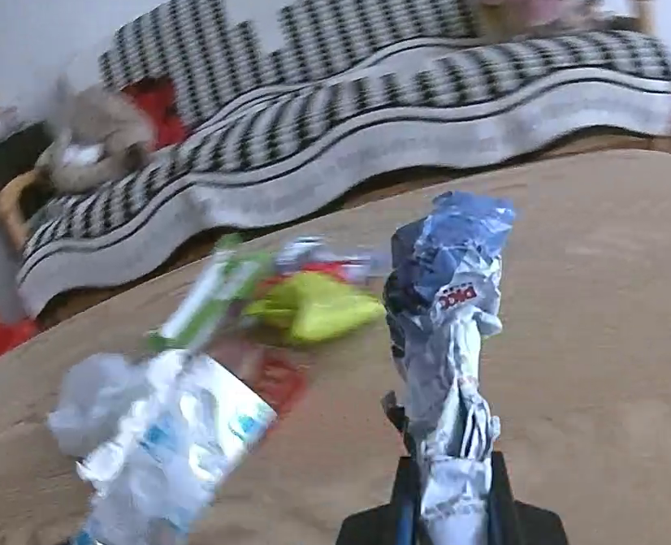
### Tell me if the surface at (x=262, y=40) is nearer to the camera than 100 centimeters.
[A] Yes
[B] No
B

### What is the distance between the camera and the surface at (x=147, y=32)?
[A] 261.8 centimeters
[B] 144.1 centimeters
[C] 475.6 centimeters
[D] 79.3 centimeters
B

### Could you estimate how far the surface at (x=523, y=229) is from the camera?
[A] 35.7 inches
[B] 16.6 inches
B

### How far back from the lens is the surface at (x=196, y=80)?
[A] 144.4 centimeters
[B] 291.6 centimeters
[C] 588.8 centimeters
A

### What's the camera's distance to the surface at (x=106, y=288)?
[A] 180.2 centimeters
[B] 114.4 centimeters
B

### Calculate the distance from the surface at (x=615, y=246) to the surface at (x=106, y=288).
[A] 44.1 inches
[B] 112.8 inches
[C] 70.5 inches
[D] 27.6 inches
A

